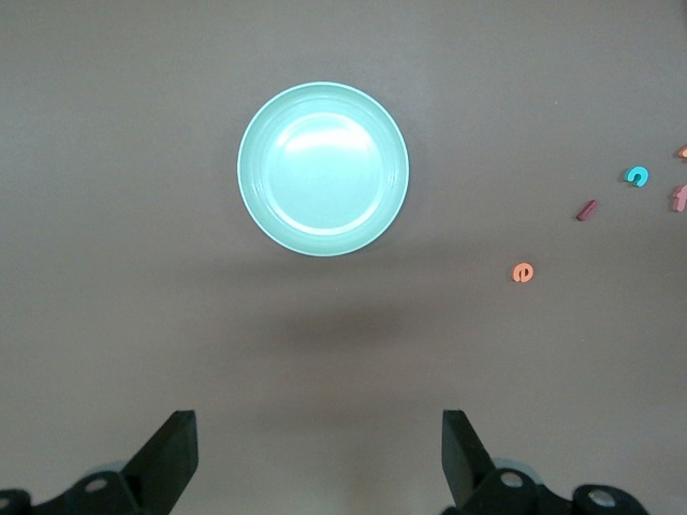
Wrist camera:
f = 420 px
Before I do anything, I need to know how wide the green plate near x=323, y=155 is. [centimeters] I'd put it at 19.6 cm.
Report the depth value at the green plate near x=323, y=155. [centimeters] 49.5 cm from the camera.
